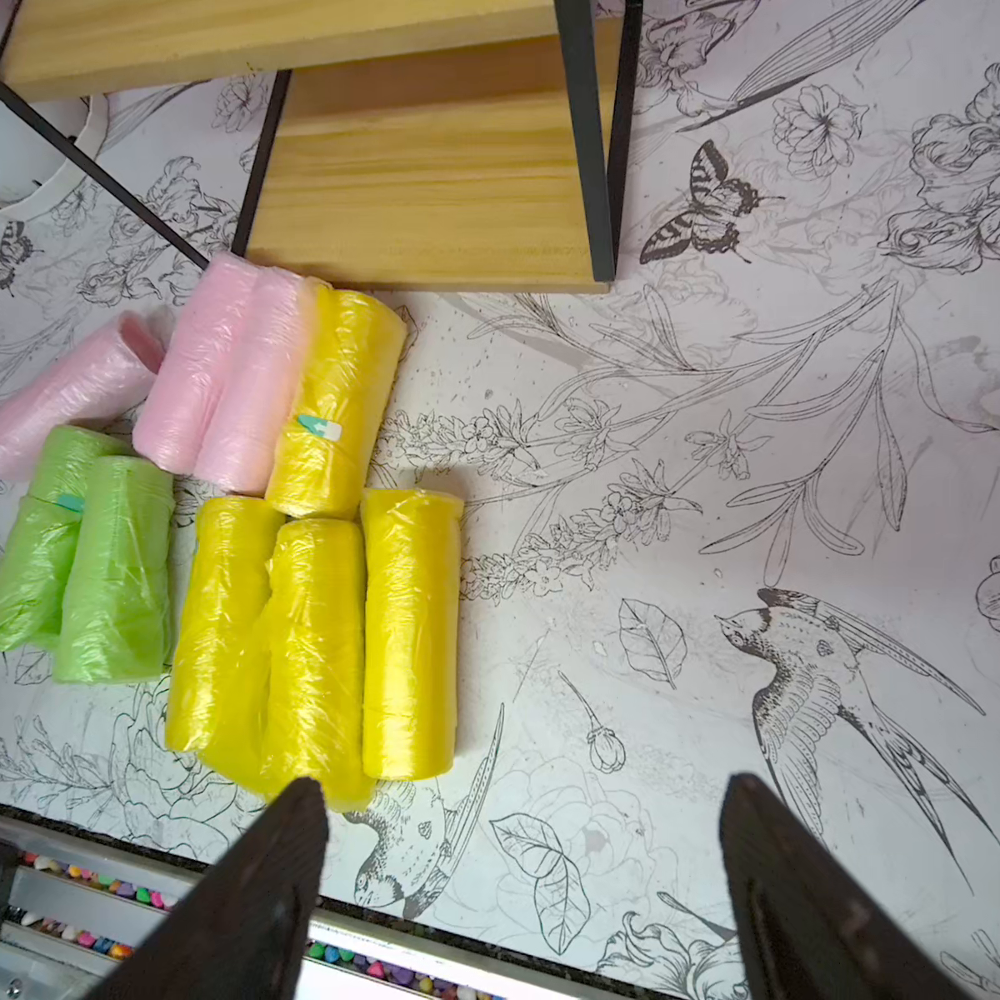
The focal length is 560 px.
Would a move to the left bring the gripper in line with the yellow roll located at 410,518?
yes
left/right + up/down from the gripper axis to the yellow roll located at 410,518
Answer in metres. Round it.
left: 0.06 metres, down: 0.06 metres
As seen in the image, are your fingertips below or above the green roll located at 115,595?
below
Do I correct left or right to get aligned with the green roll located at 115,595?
left
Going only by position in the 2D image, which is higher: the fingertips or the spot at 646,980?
the fingertips
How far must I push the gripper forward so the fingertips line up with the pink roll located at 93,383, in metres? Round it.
about 0.32 metres
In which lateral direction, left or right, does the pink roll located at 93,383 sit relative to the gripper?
left
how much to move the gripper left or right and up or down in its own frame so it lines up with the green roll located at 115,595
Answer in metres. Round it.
left: 0.25 metres, down: 0.12 metres
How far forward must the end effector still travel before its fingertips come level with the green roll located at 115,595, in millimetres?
about 221 millimetres
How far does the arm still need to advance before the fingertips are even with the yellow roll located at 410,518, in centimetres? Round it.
about 21 centimetres
